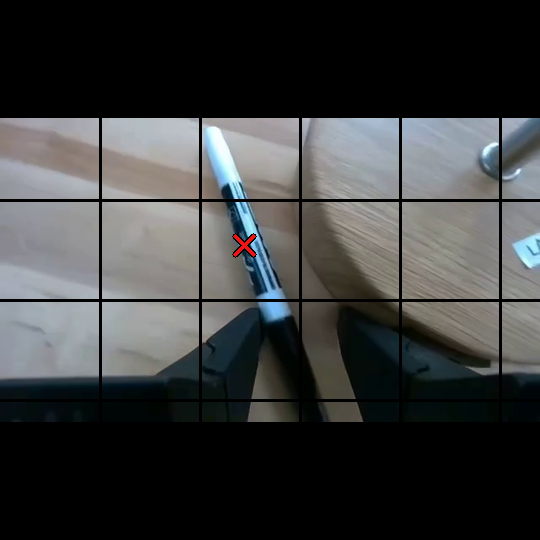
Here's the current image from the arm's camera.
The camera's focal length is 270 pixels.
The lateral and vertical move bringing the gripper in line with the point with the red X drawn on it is 2 centimeters to the left and 3 centimeters up.
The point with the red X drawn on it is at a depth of 11 centimeters.
